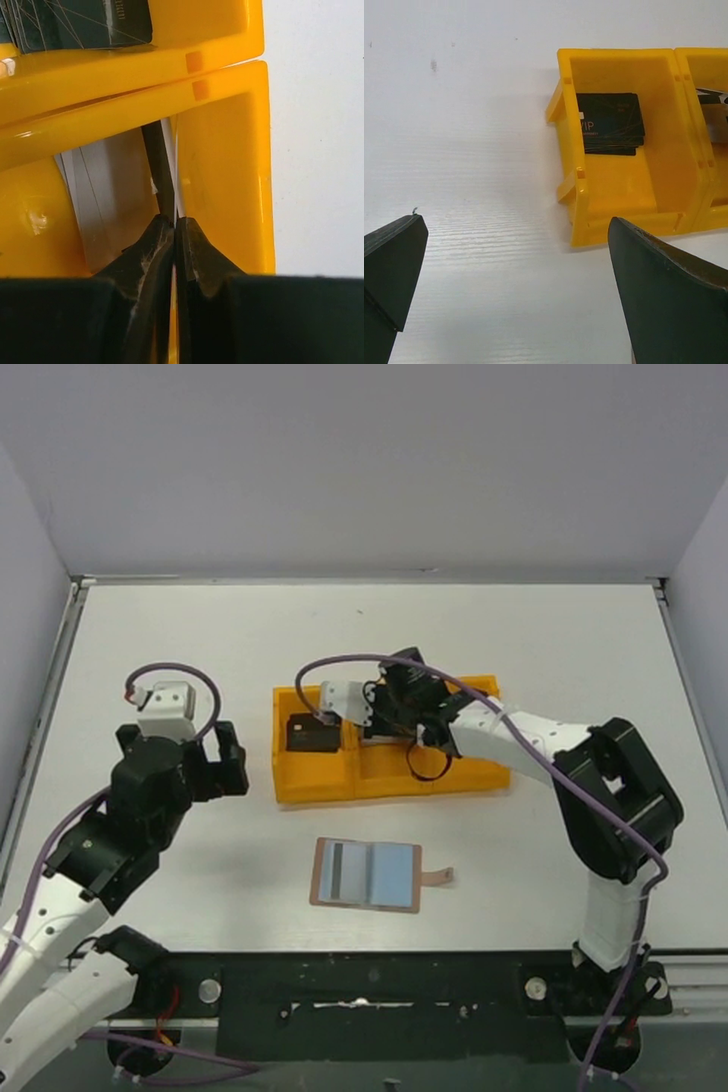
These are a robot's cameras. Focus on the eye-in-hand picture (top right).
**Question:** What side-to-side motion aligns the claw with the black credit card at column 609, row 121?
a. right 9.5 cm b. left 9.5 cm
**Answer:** a

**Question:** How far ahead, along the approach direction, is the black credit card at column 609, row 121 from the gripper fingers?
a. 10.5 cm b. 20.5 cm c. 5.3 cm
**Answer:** b

